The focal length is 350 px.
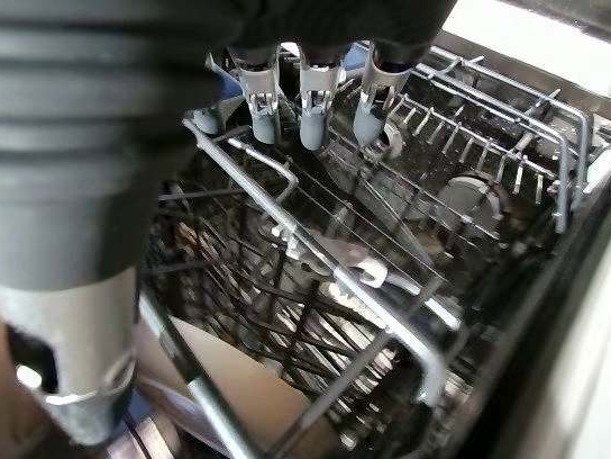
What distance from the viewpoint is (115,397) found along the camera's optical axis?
7.7 centimetres

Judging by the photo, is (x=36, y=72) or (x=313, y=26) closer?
(x=36, y=72)

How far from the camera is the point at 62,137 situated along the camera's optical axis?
44 mm

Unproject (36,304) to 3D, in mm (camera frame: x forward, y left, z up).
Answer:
(57, 47, -13)

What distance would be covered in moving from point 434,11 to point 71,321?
93mm

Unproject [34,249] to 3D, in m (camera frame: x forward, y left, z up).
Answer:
(0.051, 0.042, -0.003)

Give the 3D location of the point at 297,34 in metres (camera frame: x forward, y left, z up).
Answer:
(0.070, 0.002, 0.038)

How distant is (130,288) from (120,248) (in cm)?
1.2

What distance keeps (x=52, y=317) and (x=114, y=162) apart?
0.033 metres

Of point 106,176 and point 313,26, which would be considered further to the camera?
point 313,26

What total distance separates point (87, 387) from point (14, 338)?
0.018m

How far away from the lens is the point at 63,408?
0.235ft

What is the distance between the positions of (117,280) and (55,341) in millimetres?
17

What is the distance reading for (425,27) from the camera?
80 millimetres

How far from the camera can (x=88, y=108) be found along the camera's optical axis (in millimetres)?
43

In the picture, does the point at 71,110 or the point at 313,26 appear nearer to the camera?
the point at 71,110

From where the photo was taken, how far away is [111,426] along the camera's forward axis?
0.269ft

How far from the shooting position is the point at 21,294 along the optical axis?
0.056m

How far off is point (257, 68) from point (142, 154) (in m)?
0.107

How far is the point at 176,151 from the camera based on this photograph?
5.5 centimetres

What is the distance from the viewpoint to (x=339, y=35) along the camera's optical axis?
0.247 ft
